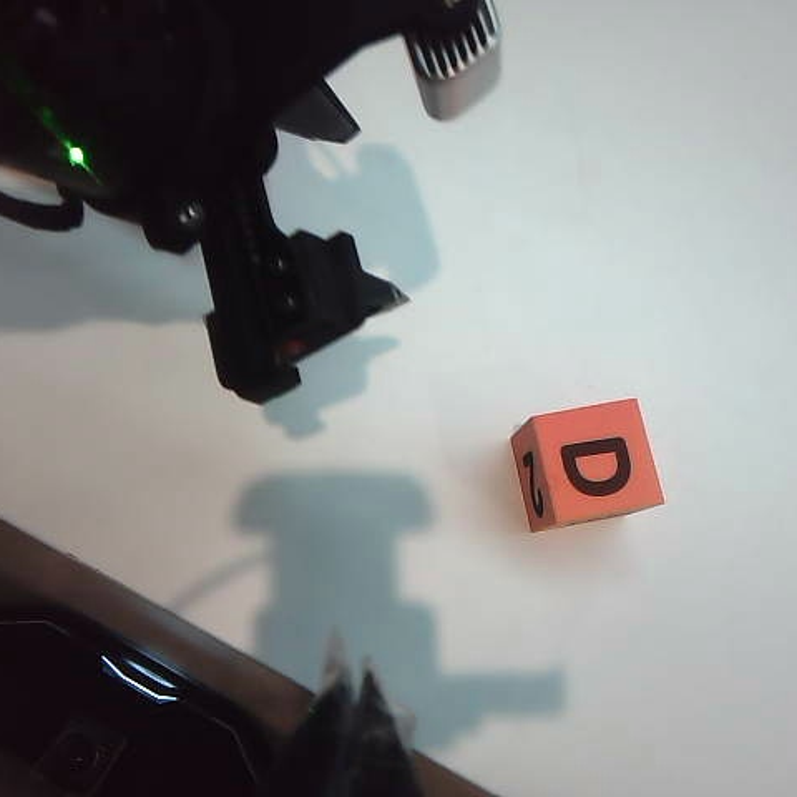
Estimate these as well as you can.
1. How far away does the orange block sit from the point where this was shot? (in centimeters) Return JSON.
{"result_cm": 34.3}
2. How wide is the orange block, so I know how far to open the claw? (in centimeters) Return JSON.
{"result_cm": 6.7}
